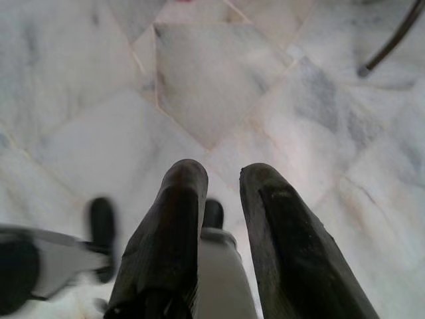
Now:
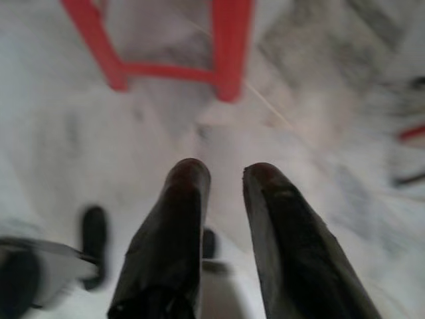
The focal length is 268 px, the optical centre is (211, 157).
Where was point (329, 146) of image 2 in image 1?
[291, 39]
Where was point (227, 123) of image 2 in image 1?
[184, 21]
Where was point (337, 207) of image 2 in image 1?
[302, 98]
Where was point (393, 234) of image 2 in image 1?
[360, 124]
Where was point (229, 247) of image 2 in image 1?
[192, 143]
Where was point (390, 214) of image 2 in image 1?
[357, 103]
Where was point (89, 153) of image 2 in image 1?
[48, 60]
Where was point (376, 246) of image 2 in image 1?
[343, 136]
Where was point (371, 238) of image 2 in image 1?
[338, 128]
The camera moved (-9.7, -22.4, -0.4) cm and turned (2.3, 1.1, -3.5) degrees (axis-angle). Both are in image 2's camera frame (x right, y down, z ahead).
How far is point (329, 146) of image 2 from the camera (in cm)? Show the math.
Match in image 1: (291, 39)
Lens distortion: small
With the camera's turn undone = (291, 39) rotated by (-2.3, -1.1, 3.5) degrees = (291, 57)
Shift in y = 57 - 146 = -89 px
Pixels from centre = 57 - 157 = -100 px
Depth = (focal length · move down - pixels from centre · move ahead) / shift = (268 · (-22.4) - (-100) · (-0.4)) / (-89) = (-6003.2 - 40) / (-89) = -6043.2 / (-89) = 67.9 cm
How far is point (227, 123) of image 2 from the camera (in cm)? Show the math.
Match in image 1: (184, 21)
Lens distortion: small
With the camera's turn undone = (184, 21) rotated by (-2.3, -1.1, 3.5) degrees = (187, 33)
Shift in y = 33 - 123 = -90 px
Pixels from centre = 33 - 157 = -124 px
Depth = (focal length · move down - pixels from centre · move ahead) / shift = (268 · (-22.4) - (-124) · (-0.4)) / (-90) = (-6003.2 - 49.6) / (-90) = -6052.8 / (-90) = 67.3 cm
